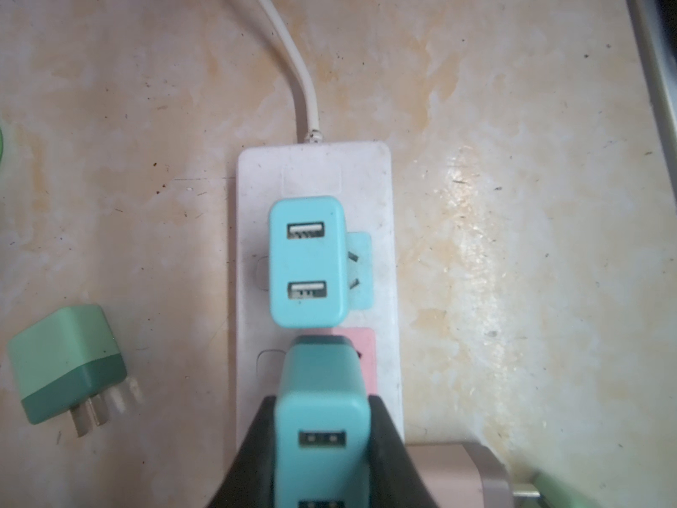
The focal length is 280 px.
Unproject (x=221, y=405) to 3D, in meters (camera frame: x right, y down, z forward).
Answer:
(-0.068, 0.082, 0.162)

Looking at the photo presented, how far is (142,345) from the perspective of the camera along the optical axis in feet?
0.544

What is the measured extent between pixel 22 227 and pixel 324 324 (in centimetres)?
22.0

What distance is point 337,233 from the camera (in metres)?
0.092

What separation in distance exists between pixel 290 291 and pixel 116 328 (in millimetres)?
145

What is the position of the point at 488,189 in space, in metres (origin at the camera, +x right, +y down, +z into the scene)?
(0.085, -0.034, 0.168)

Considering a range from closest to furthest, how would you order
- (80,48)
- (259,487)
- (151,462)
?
(259,487) < (151,462) < (80,48)

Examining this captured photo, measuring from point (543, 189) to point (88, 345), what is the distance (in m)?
0.260

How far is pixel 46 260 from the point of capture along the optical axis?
0.171 m

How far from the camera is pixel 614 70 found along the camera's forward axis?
0.171 metres

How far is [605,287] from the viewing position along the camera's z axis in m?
0.162

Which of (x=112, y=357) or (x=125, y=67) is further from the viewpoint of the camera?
(x=125, y=67)

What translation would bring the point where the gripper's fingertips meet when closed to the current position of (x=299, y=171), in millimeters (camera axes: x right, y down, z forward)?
(-13, -88, 46)

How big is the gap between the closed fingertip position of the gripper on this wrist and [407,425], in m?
0.086

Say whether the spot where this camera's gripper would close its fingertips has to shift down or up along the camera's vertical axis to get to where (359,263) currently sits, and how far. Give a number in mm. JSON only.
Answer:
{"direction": "up", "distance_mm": 46}

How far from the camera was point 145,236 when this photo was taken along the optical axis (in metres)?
0.171

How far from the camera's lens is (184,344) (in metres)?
0.165

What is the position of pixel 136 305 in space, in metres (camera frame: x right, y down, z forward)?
(-0.124, 0.029, 0.168)

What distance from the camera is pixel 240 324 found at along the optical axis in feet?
0.445

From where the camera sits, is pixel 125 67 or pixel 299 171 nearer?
pixel 299 171

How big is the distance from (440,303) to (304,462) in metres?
0.113

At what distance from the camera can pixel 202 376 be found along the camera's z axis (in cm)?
16.4

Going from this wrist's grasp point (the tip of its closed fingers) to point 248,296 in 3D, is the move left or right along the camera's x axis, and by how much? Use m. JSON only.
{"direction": "left", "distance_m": 0.038}

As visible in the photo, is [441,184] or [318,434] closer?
[318,434]

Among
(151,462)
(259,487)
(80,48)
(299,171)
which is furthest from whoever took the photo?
(80,48)

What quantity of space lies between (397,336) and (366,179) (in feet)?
0.233

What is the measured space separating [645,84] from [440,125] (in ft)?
0.375
